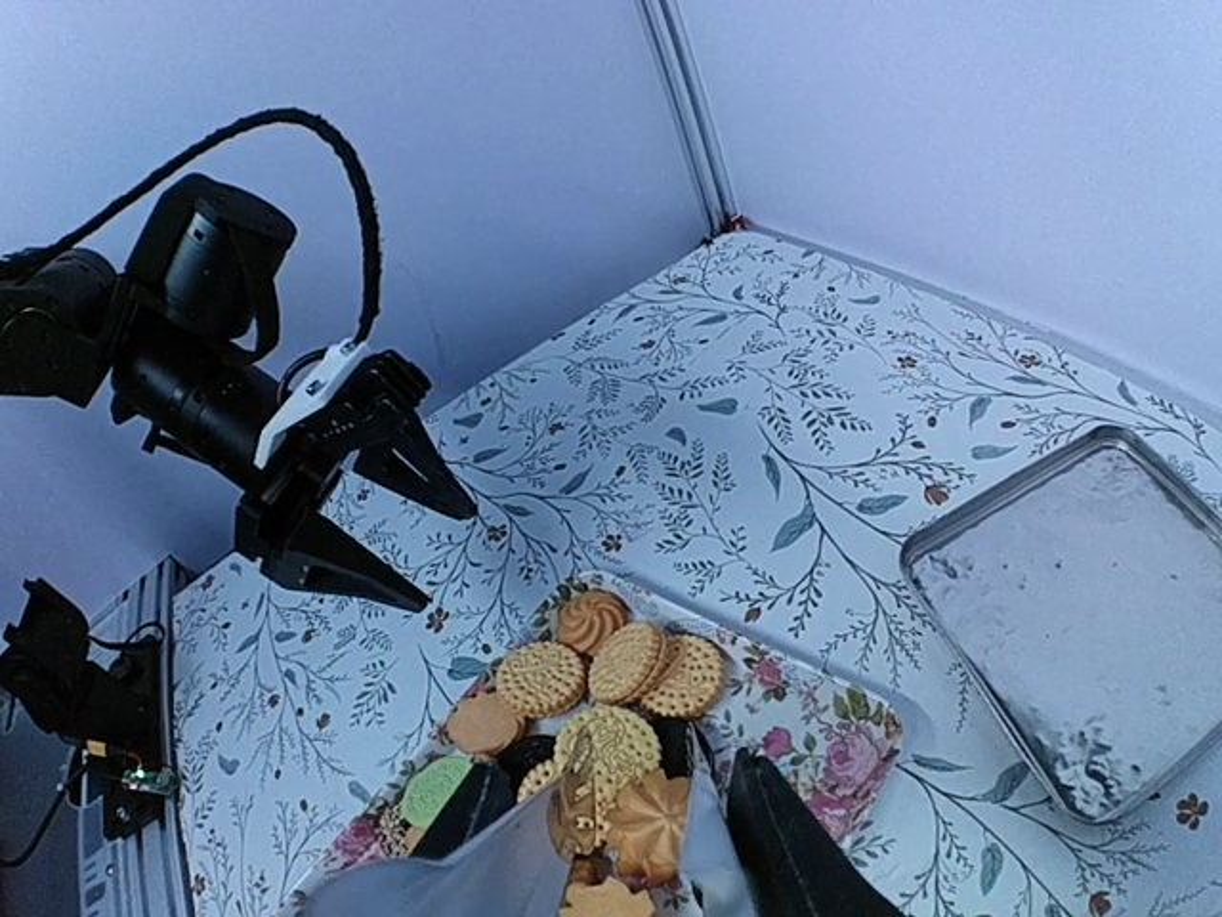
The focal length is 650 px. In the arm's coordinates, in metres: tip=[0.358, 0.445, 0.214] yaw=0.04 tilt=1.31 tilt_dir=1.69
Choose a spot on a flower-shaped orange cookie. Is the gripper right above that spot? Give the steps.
Flower-shaped orange cookie: at (646, 822)
Where the gripper would land: below the picture
Offset right in the picture ≈ -0.044 m
Offset up in the picture ≈ 0.048 m
Picture right, in the arm's axes = (cos(yaw), sin(yaw)) = (cos(0.04), sin(0.04)) = (0.999, 0.040)
Picture up, in the arm's axes = (-sin(yaw), cos(yaw)) = (-0.040, 0.999)
Move = offset right × picture right + offset up × picture up = -0.044 × (0.999, 0.040) + 0.048 × (-0.040, 0.999) = (-0.046, 0.046) m
Target = tip + move = (0.358, 0.445) + (-0.046, 0.046) = (0.312, 0.491) m
Length of the move = √((-0.046)² + 0.046²) = 0.065 m
Lined up (within 0.02 m)? 0.065 ≥ 0.02, so no
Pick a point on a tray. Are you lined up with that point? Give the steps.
Tray: at (829, 730)
Where the gripper would land: below the picture
Offset right in the picture ≈ 0.038 m
Offset up in the picture ≈ 0.087 m
Picture right, in the arm's axes = (cos(yaw), sin(yaw)) = (cos(0.04), sin(0.04)) = (0.999, 0.040)
Picture up, in the arm's axes = (-sin(yaw), cos(yaw)) = (-0.040, 0.999)
Move = offset right × picture right + offset up × picture up = 0.038 × (0.999, 0.040) + 0.087 × (-0.040, 0.999) = (0.034, 0.088) m
Target = tip + move = (0.358, 0.445) + (0.034, 0.088) = (0.392, 0.533) m
Length of the move = √(0.034² + 0.088²) = 0.094 m
Lined up (within 0.02 m)? 0.094 ≥ 0.02, so no
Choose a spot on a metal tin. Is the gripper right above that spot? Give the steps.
Metal tin: at (1007, 491)
Where the gripper would land: below the picture
Offset right in the picture ≈ 0.174 m
Offset up in the picture ≈ 0.196 m
Picture right, in the arm's axes = (cos(yaw), sin(yaw)) = (cos(0.04), sin(0.04)) = (0.999, 0.040)
Picture up, in the arm's axes = (-sin(yaw), cos(yaw)) = (-0.040, 0.999)
Move = offset right × picture right + offset up × picture up = 0.174 × (0.999, 0.040) + 0.196 × (-0.040, 0.999) = (0.166, 0.203) m
Target = tip + move = (0.358, 0.445) + (0.166, 0.203) = (0.524, 0.648) m
Length of the move = √(0.166² + 0.203²) = 0.262 m
Lined up (within 0.02 m)? 0.262 ≥ 0.02, so no
